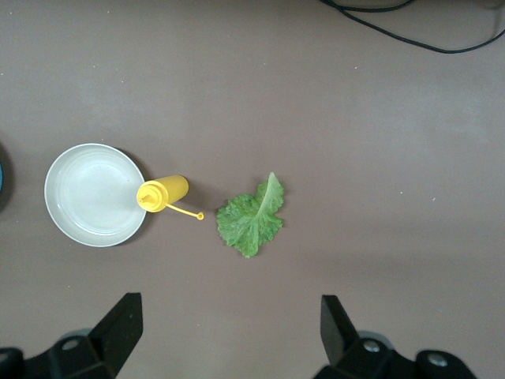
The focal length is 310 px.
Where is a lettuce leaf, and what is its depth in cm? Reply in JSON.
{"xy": [252, 217], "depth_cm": 58.0}
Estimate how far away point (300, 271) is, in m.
0.612
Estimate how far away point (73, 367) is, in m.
0.095
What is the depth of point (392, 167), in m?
0.580
